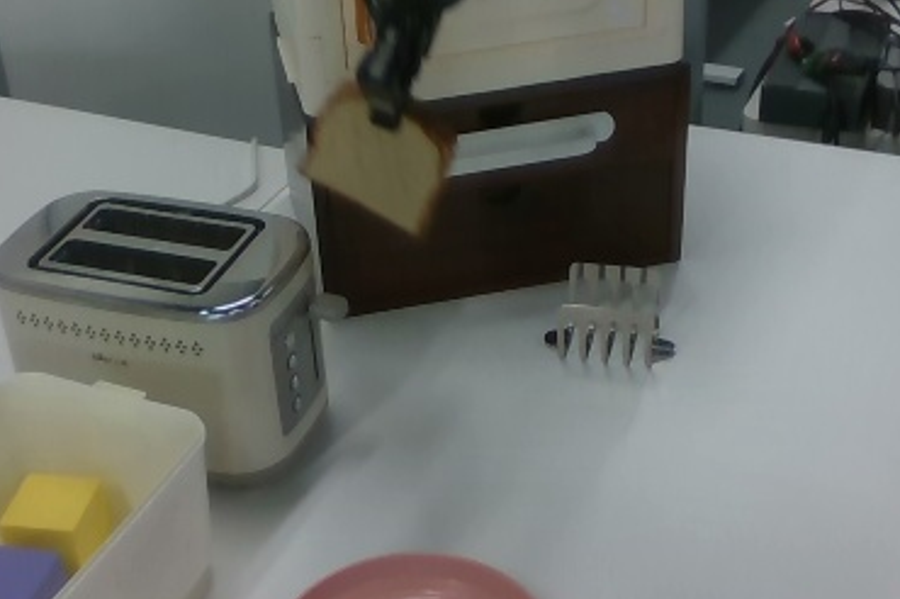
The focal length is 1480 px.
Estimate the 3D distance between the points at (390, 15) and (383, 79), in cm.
4.3
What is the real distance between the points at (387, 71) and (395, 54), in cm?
2.8
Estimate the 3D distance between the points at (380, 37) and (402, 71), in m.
0.048
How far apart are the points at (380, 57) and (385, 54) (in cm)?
0.4
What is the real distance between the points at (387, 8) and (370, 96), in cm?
8.0
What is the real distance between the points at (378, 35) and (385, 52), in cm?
1.3
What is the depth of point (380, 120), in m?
1.095
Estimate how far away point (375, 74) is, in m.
1.006
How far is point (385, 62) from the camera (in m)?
1.008
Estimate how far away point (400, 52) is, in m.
1.018
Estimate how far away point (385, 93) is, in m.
1.028
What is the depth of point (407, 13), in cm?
99.4
